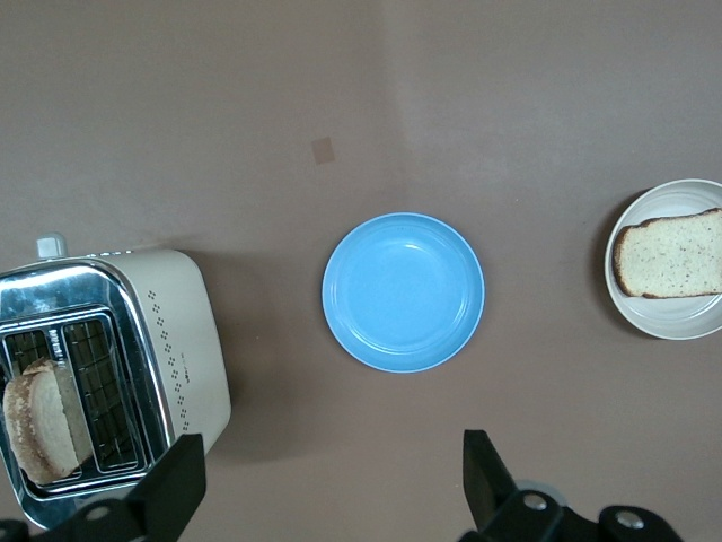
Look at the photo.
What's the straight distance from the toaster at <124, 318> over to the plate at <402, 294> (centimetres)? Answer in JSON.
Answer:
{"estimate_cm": 31.0}
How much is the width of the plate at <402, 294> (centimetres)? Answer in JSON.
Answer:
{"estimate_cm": 19.9}
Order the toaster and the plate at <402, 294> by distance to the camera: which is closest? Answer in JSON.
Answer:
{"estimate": "toaster"}
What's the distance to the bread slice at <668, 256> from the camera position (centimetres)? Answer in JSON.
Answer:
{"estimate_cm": 53.7}
